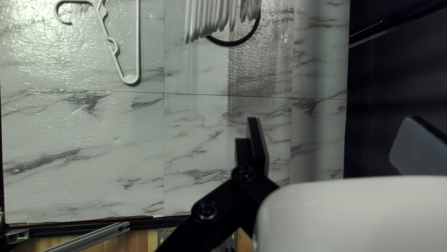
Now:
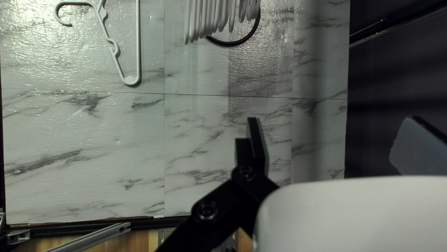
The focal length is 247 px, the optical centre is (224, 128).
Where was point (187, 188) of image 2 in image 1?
[186, 187]
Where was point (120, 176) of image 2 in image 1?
[119, 176]
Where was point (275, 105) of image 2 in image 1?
[276, 107]
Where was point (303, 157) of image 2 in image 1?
[302, 159]
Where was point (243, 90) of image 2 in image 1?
[245, 90]
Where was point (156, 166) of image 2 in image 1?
[155, 164]
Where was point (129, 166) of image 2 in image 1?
[127, 163]
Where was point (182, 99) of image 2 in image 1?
[183, 98]
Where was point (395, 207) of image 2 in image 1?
on the gripper
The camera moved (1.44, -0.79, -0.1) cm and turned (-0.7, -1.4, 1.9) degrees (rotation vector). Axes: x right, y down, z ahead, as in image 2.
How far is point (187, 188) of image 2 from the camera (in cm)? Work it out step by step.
Match in image 1: (186, 187)
Lens distortion: small
Corrected for the turn = (186, 187) rotated by (0.7, 1.4, -1.9) degrees = (194, 185)
Shift in x = 194 − 187 = 7 px, too small to triangulate
Depth ≈ 57.1 cm
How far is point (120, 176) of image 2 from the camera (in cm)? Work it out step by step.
Match in image 1: (119, 176)
Lens distortion: small
Corrected for the turn = (119, 176) rotated by (0.7, 1.4, -1.9) degrees = (128, 176)
Shift in x = 128 − 120 = 8 px, too small to triangulate
Depth ≈ 53.9 cm
